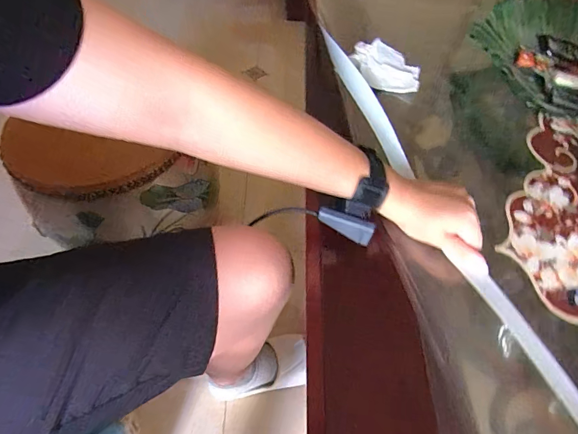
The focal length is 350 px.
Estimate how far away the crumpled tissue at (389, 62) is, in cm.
59.8
